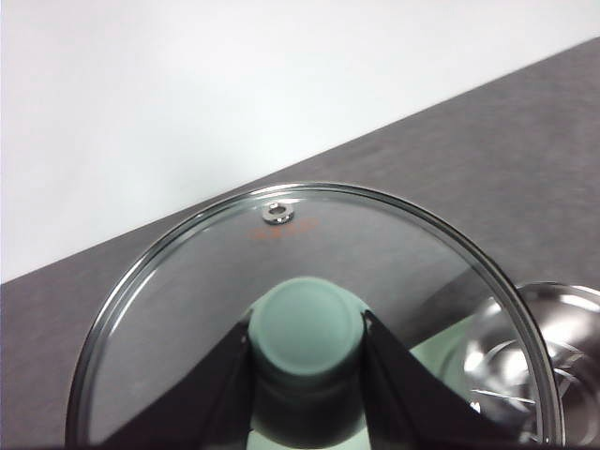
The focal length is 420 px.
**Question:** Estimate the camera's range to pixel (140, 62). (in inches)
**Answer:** 16.1in.

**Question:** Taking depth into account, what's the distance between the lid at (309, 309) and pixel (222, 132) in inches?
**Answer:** 17.2in.

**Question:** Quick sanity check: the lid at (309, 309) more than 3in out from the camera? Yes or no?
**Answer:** Yes.

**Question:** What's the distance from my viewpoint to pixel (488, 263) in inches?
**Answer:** 6.5in.

